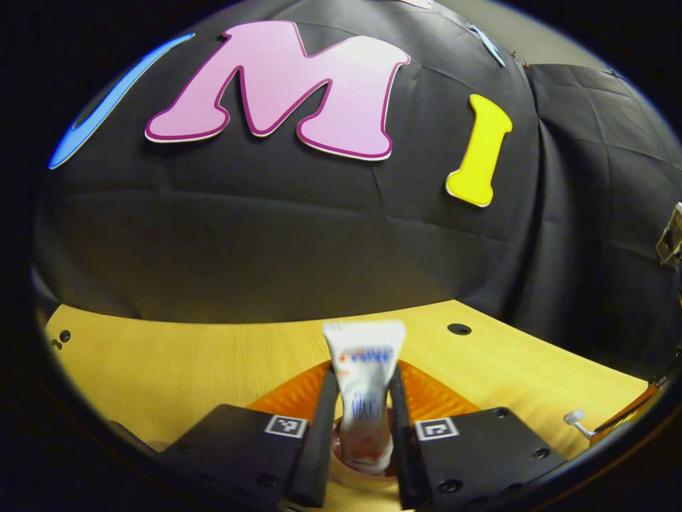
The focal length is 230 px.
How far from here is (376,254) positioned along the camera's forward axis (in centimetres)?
38.7

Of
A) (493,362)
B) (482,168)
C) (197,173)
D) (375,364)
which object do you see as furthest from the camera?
(482,168)

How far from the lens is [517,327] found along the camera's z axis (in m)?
0.553

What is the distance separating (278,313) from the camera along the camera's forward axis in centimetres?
37.5

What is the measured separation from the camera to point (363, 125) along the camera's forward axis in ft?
0.940

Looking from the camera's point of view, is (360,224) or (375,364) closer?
(375,364)

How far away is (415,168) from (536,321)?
0.686 metres

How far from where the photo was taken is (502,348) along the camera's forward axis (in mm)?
323

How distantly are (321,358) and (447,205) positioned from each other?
1.257 ft

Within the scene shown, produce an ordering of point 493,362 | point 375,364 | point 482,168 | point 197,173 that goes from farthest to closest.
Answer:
point 482,168, point 493,362, point 197,173, point 375,364

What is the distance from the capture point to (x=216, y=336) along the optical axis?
0.328m

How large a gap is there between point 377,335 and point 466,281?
48.5 centimetres

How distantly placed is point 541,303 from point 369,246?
0.643m

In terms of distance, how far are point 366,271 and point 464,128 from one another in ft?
1.255

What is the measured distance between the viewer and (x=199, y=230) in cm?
27.7

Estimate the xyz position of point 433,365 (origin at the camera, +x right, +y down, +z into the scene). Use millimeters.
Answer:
(138, 194, 293)

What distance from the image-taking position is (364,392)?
11.1 cm

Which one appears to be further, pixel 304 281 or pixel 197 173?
pixel 304 281

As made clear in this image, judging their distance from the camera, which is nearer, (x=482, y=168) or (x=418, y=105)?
(x=418, y=105)

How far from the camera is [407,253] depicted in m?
0.409

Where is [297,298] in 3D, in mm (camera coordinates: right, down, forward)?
(-75, 80, 374)

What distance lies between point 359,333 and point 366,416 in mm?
62

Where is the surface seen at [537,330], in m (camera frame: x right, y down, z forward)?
(0.652, 0.287, 0.513)
